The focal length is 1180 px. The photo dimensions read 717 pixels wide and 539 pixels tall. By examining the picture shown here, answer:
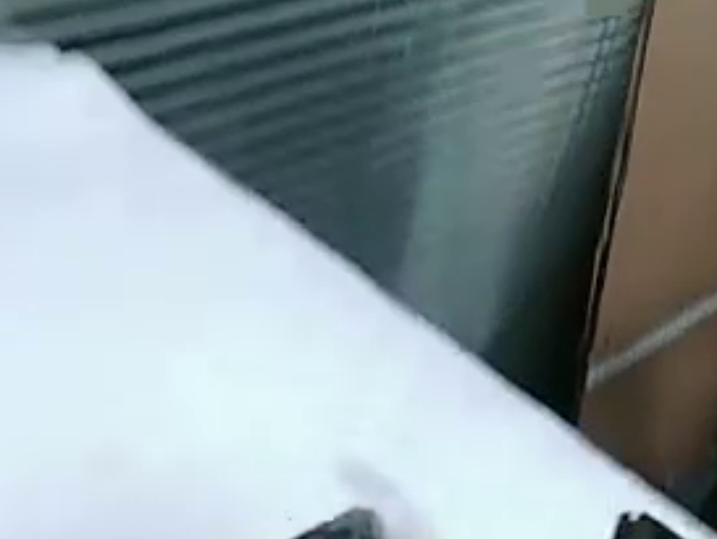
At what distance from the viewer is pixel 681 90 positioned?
1.116 meters

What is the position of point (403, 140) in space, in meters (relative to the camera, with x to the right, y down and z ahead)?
(0.038, -0.108, 1.009)

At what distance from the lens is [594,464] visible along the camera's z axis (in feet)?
1.599

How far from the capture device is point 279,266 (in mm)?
558

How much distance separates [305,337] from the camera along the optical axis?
52.3cm

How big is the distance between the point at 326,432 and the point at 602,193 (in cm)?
82.1

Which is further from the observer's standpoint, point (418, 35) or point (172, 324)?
point (418, 35)

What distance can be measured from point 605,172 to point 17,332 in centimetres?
85.1

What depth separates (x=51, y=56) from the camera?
670mm

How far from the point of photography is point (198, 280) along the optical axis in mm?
543

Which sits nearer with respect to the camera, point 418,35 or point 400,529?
point 400,529

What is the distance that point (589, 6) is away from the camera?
1084 mm

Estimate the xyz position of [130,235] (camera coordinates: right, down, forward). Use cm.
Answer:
(-10.6, -1.5, 56.1)

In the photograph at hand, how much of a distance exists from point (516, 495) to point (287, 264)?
164 mm

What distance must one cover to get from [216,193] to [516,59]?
52.6 centimetres

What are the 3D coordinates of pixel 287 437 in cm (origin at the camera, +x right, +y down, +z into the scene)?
(-2.9, 6.8, 47.6)

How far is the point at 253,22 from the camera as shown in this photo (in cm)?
83.6

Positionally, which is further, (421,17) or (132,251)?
(421,17)

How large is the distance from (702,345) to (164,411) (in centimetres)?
100.7

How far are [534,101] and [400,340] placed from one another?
613 mm

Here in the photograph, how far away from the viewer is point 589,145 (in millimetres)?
1193
